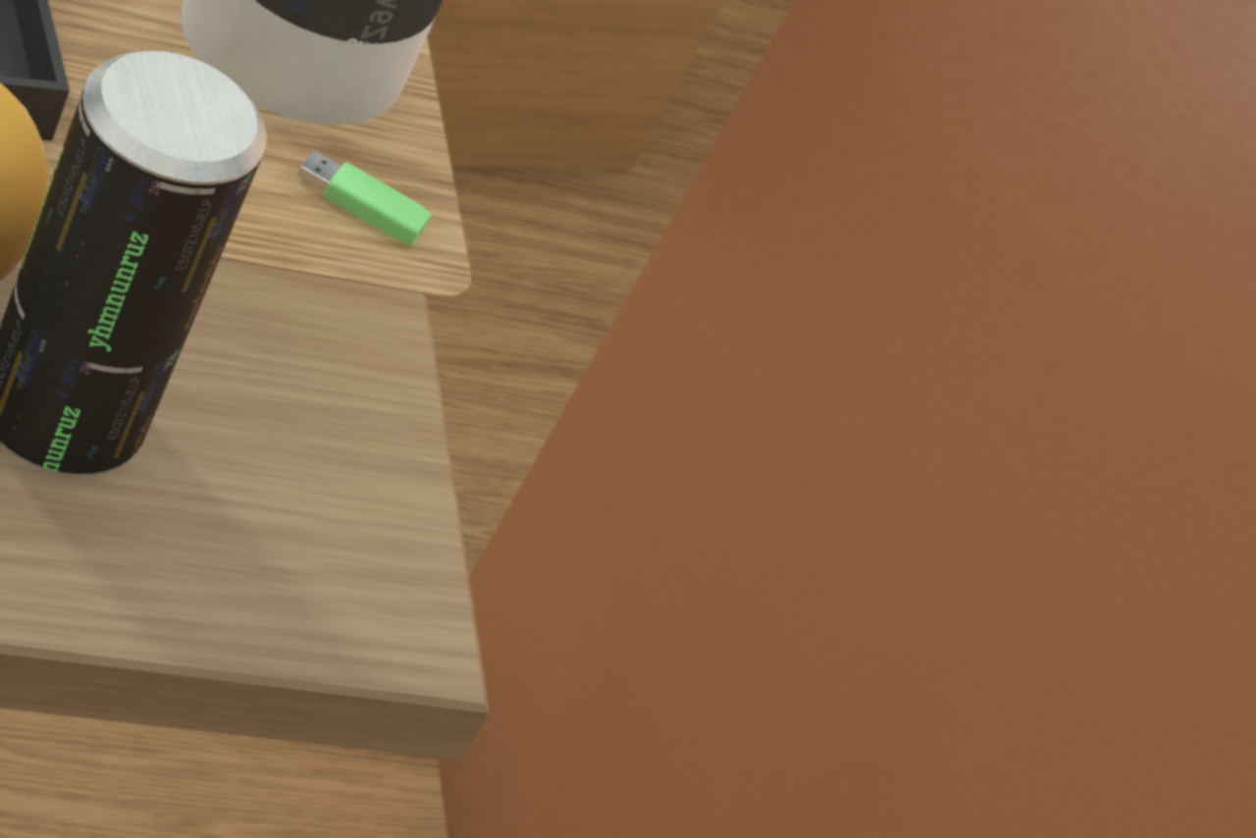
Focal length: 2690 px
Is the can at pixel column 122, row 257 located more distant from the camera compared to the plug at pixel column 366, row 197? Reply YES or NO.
NO
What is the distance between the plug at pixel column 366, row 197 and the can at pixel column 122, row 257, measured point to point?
207 mm
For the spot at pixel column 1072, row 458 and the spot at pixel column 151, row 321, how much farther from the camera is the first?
395 mm
